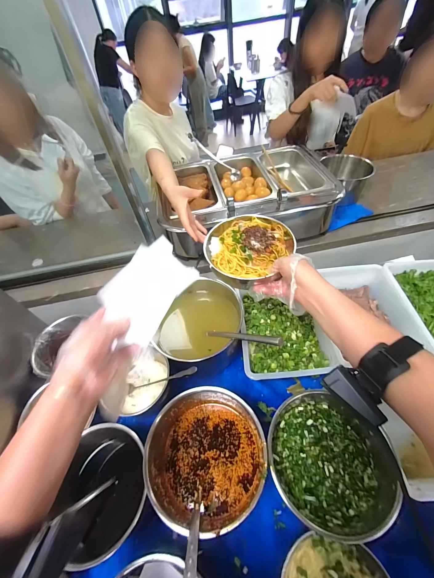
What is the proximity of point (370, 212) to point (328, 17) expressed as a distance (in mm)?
720

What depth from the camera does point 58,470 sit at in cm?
23.4

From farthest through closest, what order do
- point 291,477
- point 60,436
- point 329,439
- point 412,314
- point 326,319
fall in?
point 412,314 > point 329,439 > point 291,477 > point 326,319 > point 60,436

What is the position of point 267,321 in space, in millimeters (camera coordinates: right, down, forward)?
(125, 80, 601)

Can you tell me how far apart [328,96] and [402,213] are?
45.9 centimetres

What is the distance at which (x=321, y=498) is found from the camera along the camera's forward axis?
412 millimetres

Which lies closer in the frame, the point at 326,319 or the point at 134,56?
the point at 326,319

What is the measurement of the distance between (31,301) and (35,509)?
26.00 inches

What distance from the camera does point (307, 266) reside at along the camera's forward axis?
14.38 inches

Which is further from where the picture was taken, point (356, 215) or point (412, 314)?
point (356, 215)

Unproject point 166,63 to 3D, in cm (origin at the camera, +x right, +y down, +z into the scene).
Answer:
(-17.3, -76.9, 83.2)

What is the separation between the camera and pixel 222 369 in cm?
57.2

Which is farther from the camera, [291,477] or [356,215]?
[356,215]

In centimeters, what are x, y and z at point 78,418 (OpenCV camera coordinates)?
(-14.3, 13.4, 25.3)

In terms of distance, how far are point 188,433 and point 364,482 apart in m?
0.320

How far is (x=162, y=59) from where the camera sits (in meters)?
0.819

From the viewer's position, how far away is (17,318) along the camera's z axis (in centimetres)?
54.3

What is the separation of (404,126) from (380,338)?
133.7 centimetres

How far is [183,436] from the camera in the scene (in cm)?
46.7

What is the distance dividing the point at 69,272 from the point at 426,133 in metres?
1.643

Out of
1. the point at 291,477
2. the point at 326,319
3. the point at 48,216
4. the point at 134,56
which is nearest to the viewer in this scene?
the point at 326,319

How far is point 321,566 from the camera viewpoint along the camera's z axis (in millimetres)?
357

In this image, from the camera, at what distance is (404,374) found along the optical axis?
251mm
